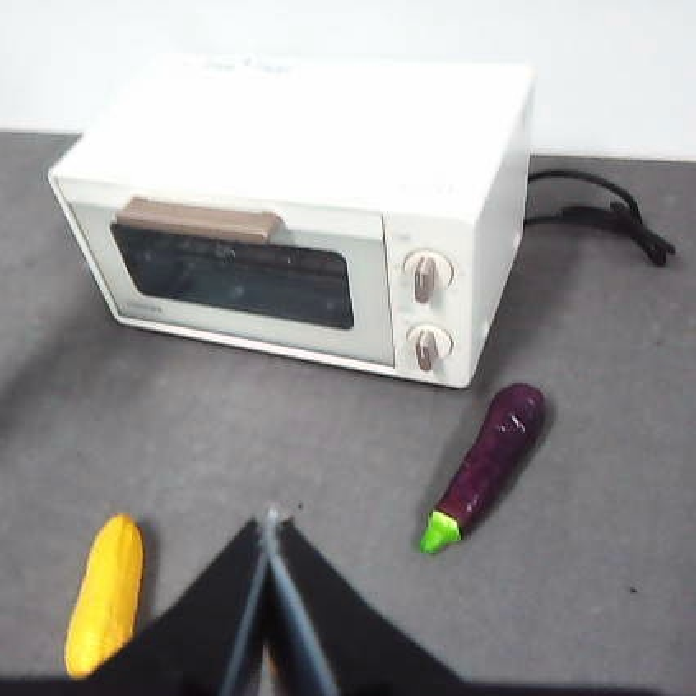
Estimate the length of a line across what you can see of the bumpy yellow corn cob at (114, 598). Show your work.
Actual size ≈ 4.3 cm
Edges: (79, 591), (137, 603)
Apparent size = sqrt((137 - 79)^2 + (603 - 591)^2) = 59 px
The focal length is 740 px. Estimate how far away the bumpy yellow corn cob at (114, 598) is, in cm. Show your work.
Depth = focal length * actual size / apparent size = 740 * 4.3 / 59 = 53.9 cm
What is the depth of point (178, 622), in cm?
9.1
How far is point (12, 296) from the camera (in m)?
0.85
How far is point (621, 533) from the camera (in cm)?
54.7
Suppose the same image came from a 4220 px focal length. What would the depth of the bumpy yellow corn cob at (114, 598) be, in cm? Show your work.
Depth = focal length * actual size / apparent size = 4220 * 4.3 / 59 = 307.6 cm
